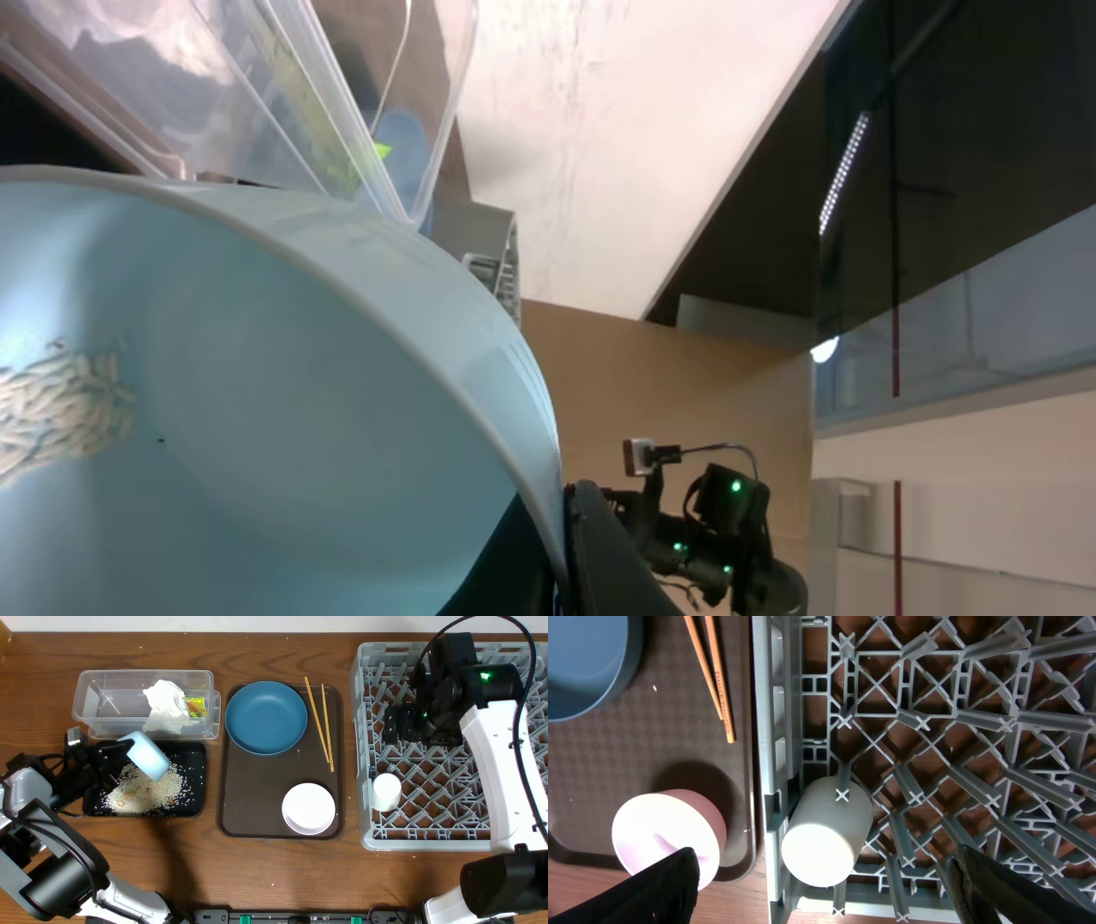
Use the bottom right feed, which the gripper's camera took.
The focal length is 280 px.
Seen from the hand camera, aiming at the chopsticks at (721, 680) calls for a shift up.
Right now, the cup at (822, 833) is 0.115m from the gripper tips.
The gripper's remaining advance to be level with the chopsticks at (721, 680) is 0.214m.
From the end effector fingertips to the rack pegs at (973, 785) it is 0.193m.
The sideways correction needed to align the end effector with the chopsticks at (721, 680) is 0.098m left.
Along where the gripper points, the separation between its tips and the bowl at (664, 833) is 0.195m.
